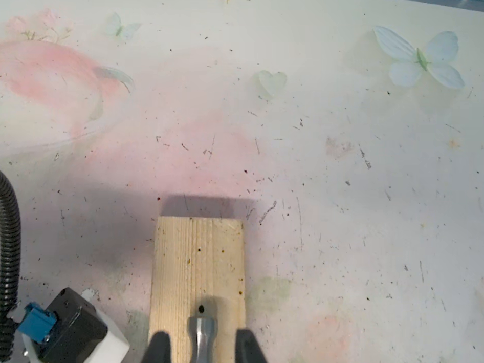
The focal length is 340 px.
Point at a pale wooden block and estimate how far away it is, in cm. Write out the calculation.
Position in the image: (198, 246)
Edge pixels: (150, 305), (244, 305)
Size in pixels = 244 − 150 = 94 px
Real size ≈ 7.8 cm
Depth = focal length × real size / size in pixels = 340 × 7.8 / 94 = 28.2 cm
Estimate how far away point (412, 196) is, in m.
0.37
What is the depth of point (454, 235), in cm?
35.3
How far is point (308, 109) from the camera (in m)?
0.40
